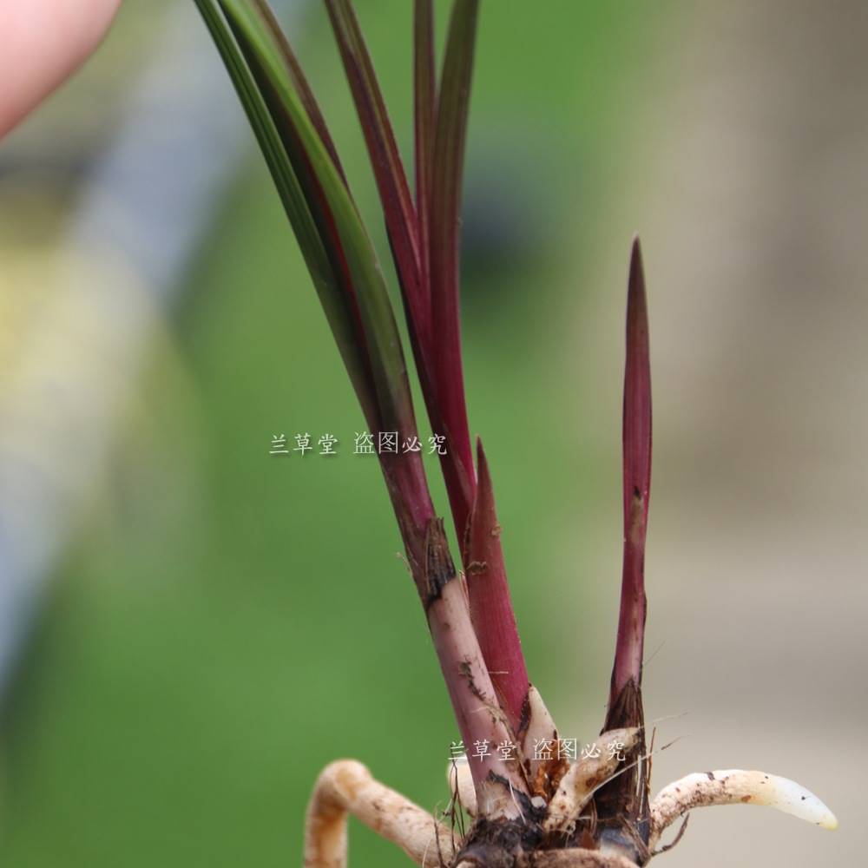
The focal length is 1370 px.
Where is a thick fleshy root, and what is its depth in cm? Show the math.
Pixel: (735, 794)
Edges: (654, 799), (817, 798)
Span in pixels = √((817 − 654)² + (799 − 798)²) = 163 px
Actual span ≈ 2.0 cm
Depth = focal length × actual span ÷ span in pixels = 1370 × 2.0 ÷ 163 = 16.8 cm
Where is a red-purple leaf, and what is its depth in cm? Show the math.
Pixel: (629, 641)
Edges: (625, 850), (638, 242)
Span in pixels = √((638 − 625)² + (850 − 242)²) = 608 px
Actual span ≈ 6.8 cm
Depth = focal length × actual span ÷ span in pixels = 1370 × 6.8 ÷ 608 = 15.3 cm
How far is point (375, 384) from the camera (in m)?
0.149
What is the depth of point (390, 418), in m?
0.150
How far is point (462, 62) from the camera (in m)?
0.139
